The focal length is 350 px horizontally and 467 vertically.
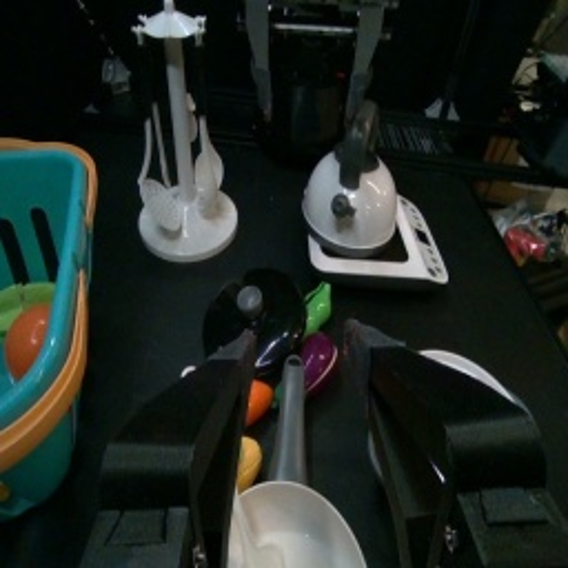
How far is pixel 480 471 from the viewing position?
69 millimetres

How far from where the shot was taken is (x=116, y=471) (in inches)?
2.82

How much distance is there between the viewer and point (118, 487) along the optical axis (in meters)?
0.07
